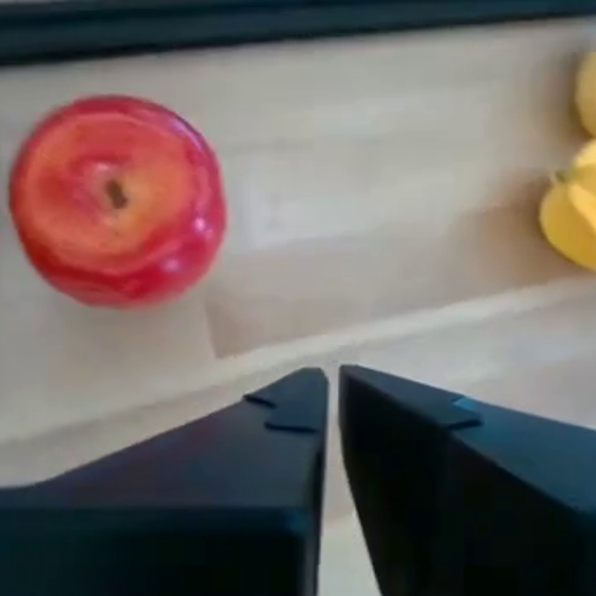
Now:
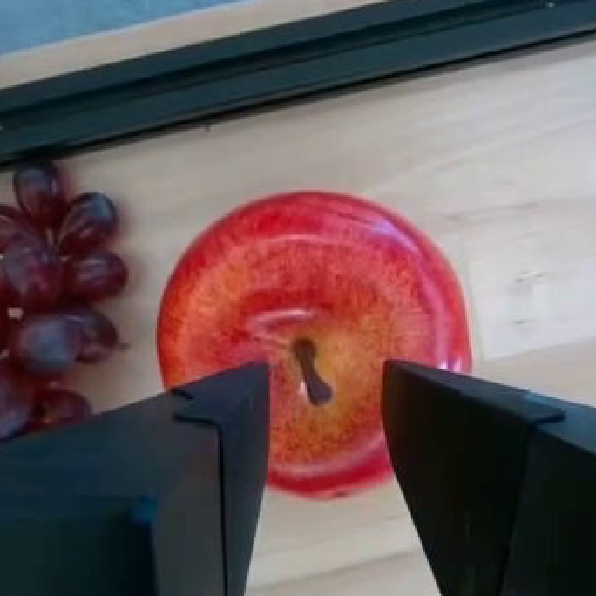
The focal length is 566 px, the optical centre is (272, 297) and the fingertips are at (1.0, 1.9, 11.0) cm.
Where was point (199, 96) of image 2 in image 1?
[46, 39]
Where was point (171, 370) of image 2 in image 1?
[21, 203]
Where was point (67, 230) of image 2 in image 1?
out of view
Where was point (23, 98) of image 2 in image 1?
out of view
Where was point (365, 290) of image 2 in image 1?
[154, 157]
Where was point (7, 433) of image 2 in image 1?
out of view
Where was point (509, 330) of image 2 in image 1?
[268, 229]
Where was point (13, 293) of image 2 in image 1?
out of view
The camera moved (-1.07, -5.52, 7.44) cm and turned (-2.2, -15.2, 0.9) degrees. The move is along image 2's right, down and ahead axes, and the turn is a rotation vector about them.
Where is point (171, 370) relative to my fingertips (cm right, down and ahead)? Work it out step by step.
Match in image 1: (21, 203)
Lens distortion: small
Without the rotation = (21, 203) rotated by (2.2, 15.2, -0.9) degrees = (183, 191)
Parallax in y = 191 - 370 = -179 px
Pixels from centre = 191 - 297 = -106 px
Depth = (focal length * move down - pixels from centre * move ahead) / parallax = (566 * (-5.52) - (-106) * 7.44) / (-179) = (-3124.32 - (-788.64)) / (-179) = -2335.68 / (-179) = 13.0 cm
Right of the camera = (x - centre x) * depth / focal length = (171 - 272) * 13.0 / 566 = -2.3 cm
Down from the camera = (y - centre y) * depth / focal length = (370 - 297) * 13.0 / 566 = 1.7 cm
Offset = (right, down, depth) - fingertips = (-2.3, 1.7, 13.0) - (1.0, 1.9, 11.0) = (-3.3, -0.2, 2.0) cm
Would closing now pinch that exact spot? no
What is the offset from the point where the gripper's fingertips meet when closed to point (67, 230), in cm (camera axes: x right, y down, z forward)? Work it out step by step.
Match in image 1: out of view, so can't triangulate
Depth ~ 17.4 cm
Right of the camera = (x - centre x) * depth / focal length = (67 - 272) * 17.4 / 566 = -6.3 cm
Down from the camera = (y - centre y) * depth / focal length = (230 - 297) * 17.4 / 566 = -2.1 cm
Offset = (right, down, depth) - fingertips = (-6.3, -2.1, 17.4) - (1.0, 1.9, 11.0) = (-7.3, -4.0, 6.4) cm
Would closing now pinch that exact spot? no
